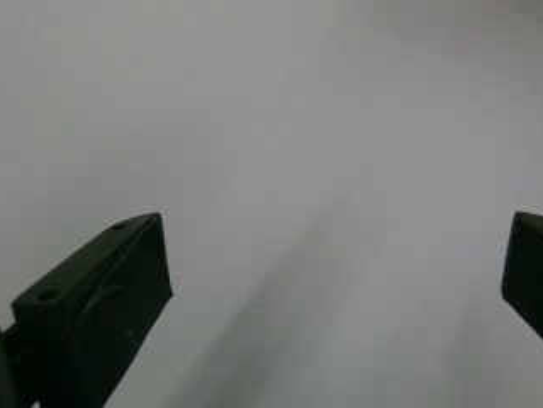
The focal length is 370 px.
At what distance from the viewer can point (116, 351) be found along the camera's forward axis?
0.238ft

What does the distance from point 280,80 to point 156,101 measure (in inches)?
2.92

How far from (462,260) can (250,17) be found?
0.208 meters

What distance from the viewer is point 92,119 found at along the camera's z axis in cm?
20.3

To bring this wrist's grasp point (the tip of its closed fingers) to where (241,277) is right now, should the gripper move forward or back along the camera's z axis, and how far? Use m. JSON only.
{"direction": "forward", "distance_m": 0.053}

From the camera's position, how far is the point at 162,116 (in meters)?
0.207

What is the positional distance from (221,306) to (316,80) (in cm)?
14.9

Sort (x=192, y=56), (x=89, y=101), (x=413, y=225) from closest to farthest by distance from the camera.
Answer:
(x=413, y=225) → (x=89, y=101) → (x=192, y=56)

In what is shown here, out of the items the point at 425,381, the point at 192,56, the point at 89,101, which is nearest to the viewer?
the point at 425,381

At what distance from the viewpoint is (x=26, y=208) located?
0.575 feet

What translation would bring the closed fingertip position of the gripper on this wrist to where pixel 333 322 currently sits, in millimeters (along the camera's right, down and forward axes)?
(9, 44, 46)

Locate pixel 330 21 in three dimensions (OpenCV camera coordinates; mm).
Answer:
(42, -131, 262)

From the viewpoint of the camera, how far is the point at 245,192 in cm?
18.7

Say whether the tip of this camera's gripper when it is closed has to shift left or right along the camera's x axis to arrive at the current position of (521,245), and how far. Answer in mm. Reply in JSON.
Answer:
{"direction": "right", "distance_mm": 42}

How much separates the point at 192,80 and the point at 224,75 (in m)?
0.020

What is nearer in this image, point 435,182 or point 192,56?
point 435,182

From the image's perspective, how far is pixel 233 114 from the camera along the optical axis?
0.212 meters

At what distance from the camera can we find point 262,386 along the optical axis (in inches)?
5.71

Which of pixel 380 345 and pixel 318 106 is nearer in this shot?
pixel 380 345

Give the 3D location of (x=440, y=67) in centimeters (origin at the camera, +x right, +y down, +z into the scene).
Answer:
(11.7, -9.4, 24.6)

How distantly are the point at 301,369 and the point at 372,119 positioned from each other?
14.4 centimetres

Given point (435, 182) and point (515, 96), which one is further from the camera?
point (515, 96)

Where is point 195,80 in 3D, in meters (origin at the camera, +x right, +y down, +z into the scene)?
(-0.044, -0.073, 0.222)

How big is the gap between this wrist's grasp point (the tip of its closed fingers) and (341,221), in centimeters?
7.2

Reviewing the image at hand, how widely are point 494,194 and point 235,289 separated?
15.0 centimetres

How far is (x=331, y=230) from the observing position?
0.180 metres

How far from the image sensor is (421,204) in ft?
0.623
